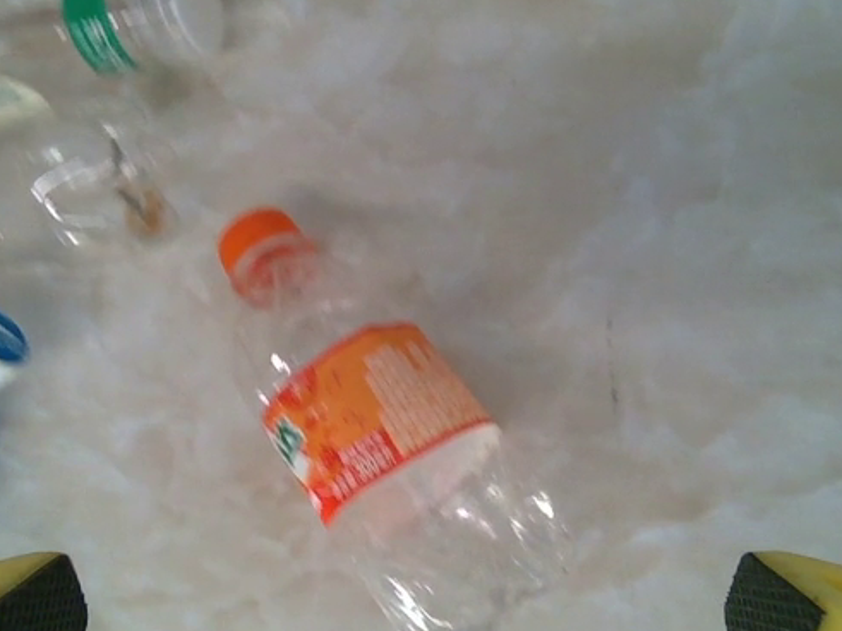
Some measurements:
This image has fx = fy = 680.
(1) If the bottle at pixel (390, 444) were picked up and set down at the orange cap at pixel (263, 222), which way would it have moved across the image: left or right?
A. right B. left
Solution: B
(2) Quick one: the bottle wider than 7 cm?
A. No B. Yes
Solution: A
(3) As the frame is displayed, does the bottle sit down or up from the orange cap at pixel (263, 222)?
A. up B. down
Solution: B
